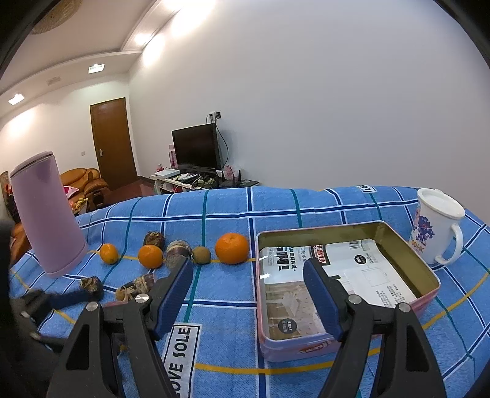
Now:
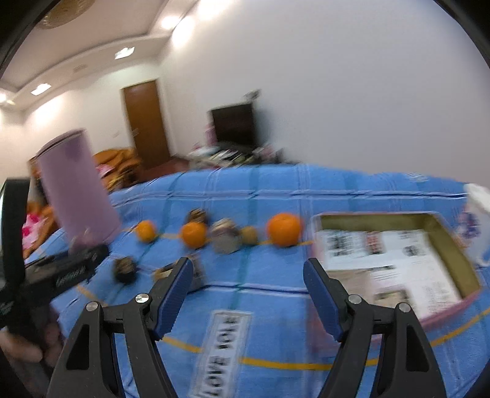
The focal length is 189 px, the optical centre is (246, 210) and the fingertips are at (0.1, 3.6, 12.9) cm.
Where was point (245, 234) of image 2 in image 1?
[197, 254]
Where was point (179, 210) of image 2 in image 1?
[139, 232]
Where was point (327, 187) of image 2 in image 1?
[274, 206]
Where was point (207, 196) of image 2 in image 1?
[165, 218]
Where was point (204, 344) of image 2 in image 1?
[165, 352]
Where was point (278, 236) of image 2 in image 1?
[226, 255]
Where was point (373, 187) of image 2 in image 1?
[320, 203]
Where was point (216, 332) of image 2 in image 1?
[173, 341]
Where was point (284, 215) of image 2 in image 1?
[232, 235]
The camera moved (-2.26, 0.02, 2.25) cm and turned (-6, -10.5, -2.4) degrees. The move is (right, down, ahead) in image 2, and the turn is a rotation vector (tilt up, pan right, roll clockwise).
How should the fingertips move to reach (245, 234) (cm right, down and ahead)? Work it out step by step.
Same point in image 1: (197, 254)
Lens distortion: too large to triangulate
Depth ≈ 24.8 cm
Right of the camera = (x - centre x) · depth / focal length = (245 - 246) · 24.8 / 189 = -0.1 cm
Down from the camera = (y - centre y) · depth / focal length = (234 - 210) · 24.8 / 189 = 3.1 cm
From the fingertips = (right, down, depth) - fingertips = (-0.1, 3.1, 24.8) - (0.1, 3.6, 12.9) = (-0.2, -0.5, 11.9) cm
Would the fingertips close on that exact spot? no
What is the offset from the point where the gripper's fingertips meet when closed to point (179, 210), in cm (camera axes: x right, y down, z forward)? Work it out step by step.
Same point in image 1: (139, 232)
Lens distortion: too large to triangulate
Depth ≈ 31.8 cm
Right of the camera ≈ -11.9 cm
Down from the camera ≈ -0.1 cm
From the fingertips = (right, down, depth) - fingertips = (-11.9, -0.1, 31.8) - (0.1, 3.6, 12.9) = (-12.0, -3.7, 18.9) cm
Would the fingertips close on that exact spot? no
